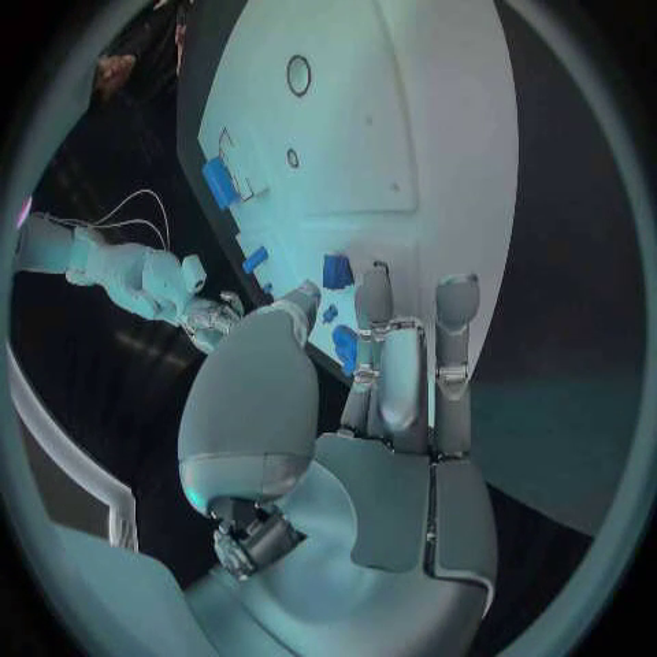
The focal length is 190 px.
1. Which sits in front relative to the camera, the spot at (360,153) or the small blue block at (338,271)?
spot at (360,153)
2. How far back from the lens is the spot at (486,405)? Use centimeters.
12.8
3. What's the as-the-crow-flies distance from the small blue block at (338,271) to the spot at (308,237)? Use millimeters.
56
